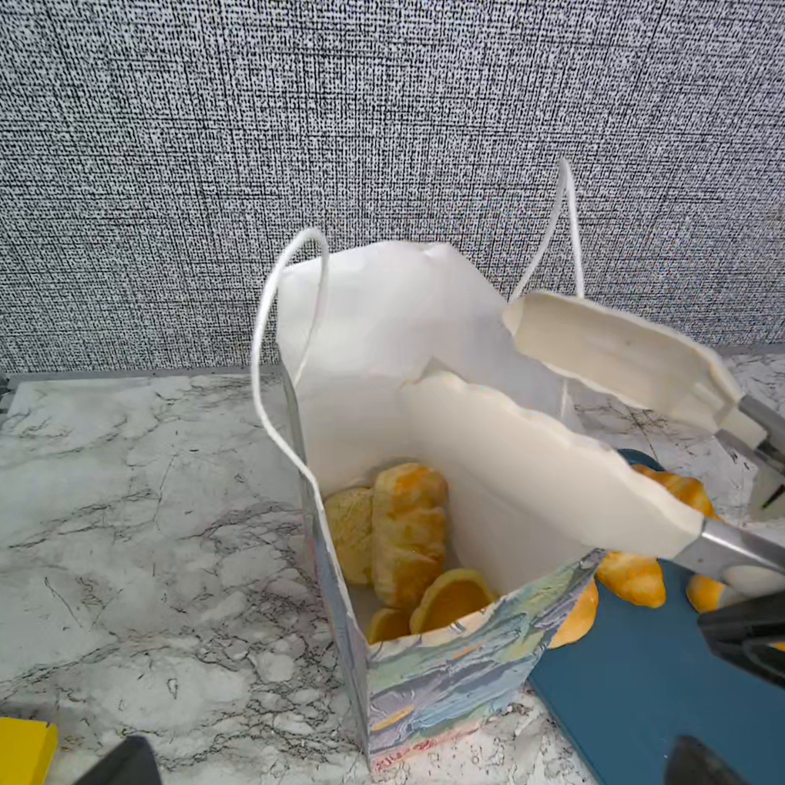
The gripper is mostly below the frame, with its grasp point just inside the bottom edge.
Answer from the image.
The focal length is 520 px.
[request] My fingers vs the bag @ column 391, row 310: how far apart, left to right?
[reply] left 0.005 meters
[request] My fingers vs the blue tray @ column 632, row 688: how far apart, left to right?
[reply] right 0.195 meters
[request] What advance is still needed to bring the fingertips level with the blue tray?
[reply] about 0.249 meters
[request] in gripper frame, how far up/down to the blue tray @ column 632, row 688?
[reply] down 0.261 meters
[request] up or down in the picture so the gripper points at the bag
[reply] up
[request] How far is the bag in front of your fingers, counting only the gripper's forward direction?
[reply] about 0.298 meters
